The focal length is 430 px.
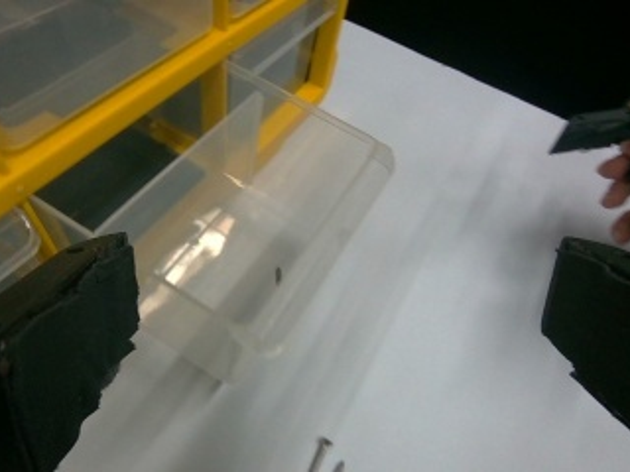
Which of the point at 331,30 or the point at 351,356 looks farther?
the point at 331,30

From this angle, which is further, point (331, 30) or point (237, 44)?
point (331, 30)

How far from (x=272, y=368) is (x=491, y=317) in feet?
0.49

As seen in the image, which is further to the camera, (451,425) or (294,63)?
(294,63)

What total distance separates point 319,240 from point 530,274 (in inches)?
8.39

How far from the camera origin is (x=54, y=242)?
0.561 ft

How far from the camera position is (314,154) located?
0.765ft

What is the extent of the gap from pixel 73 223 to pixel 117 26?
0.07m

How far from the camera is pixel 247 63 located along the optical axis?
0.23 meters

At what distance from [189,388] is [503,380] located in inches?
7.31

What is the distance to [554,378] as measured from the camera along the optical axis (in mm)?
271

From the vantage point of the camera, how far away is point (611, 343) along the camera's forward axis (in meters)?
0.07

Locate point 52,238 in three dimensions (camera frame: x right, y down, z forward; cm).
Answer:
(-10.7, 0.1, 16.8)

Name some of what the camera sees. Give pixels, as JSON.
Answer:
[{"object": "clear plastic drawer", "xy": [256, 227]}]

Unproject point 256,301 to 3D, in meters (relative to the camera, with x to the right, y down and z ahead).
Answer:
(-0.036, 0.040, 0.261)

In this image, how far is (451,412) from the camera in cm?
24.7

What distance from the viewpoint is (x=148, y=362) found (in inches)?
9.00

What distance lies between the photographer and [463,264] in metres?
0.31
